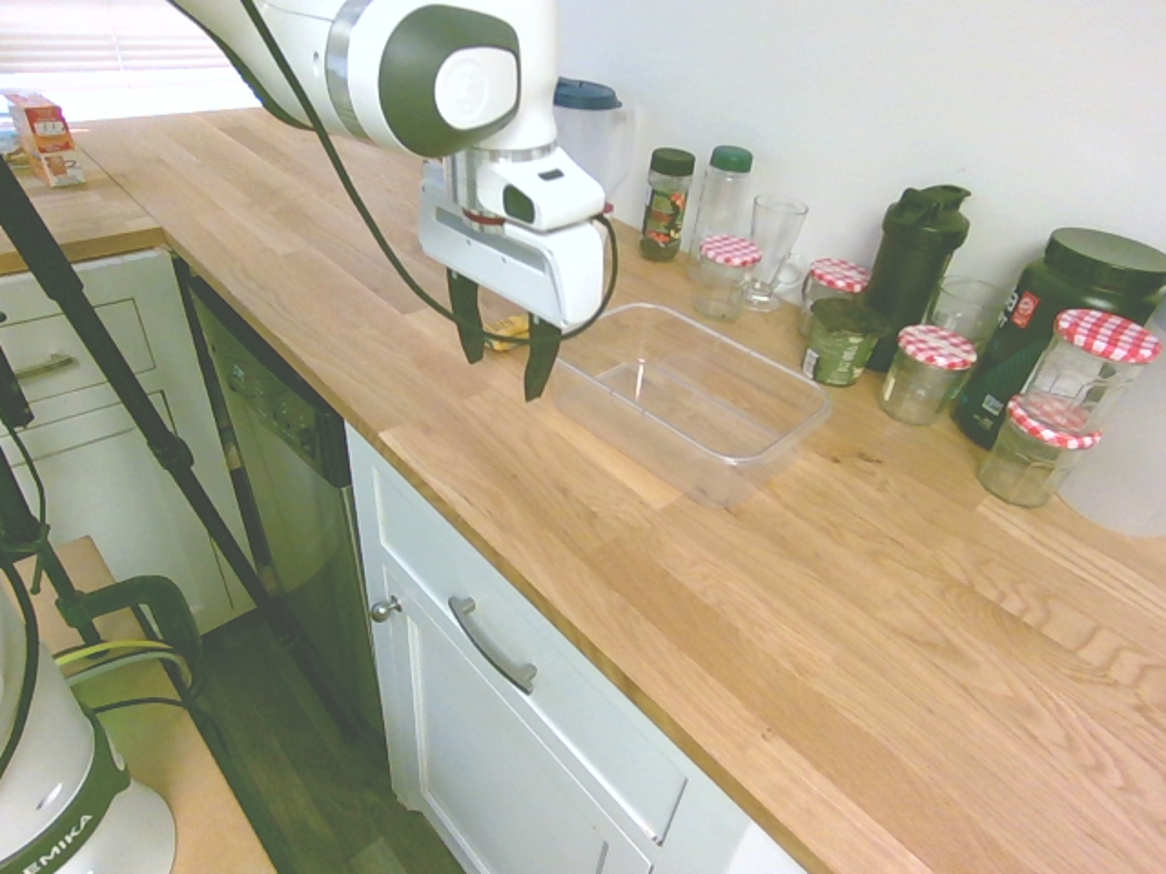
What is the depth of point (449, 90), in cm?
41.4
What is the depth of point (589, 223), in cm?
53.6
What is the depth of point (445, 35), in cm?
40.2
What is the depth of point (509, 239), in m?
0.562
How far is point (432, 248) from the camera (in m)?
0.638
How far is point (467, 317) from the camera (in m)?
0.658
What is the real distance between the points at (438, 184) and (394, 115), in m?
0.183
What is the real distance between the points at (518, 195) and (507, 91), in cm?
7.4
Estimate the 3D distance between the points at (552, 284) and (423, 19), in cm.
19.8
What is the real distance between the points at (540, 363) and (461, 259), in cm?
11.2
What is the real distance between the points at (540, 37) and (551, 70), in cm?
2.4
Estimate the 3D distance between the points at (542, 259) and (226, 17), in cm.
24.5
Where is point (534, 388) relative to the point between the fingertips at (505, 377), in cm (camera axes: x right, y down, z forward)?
3.0, 1.3, -4.1
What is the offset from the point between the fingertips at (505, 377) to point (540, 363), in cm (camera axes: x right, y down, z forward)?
3.6, -0.8, -6.0
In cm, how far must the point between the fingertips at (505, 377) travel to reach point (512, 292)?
11.2
